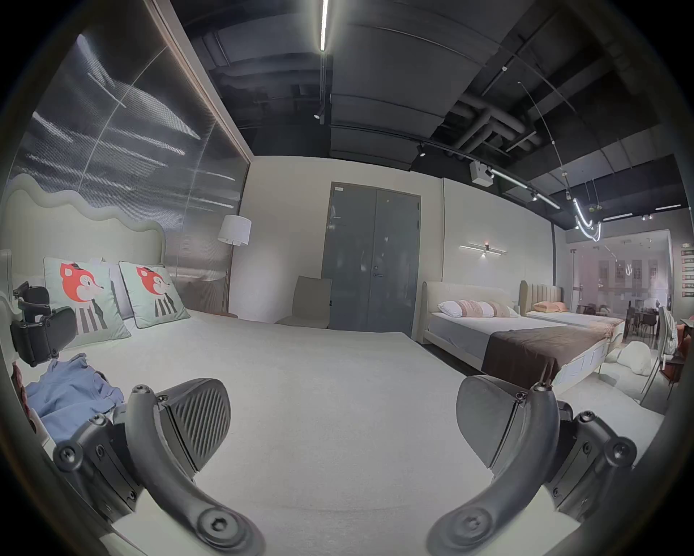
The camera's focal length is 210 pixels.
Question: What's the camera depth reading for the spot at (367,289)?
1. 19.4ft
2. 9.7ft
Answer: 2

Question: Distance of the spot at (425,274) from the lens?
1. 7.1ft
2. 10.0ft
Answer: 2

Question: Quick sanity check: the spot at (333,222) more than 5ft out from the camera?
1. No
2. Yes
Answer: 2

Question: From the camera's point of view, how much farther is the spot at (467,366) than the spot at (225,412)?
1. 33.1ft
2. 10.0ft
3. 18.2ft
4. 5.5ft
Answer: 4

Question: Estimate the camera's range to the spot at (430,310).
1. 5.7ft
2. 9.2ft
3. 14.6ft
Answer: 2

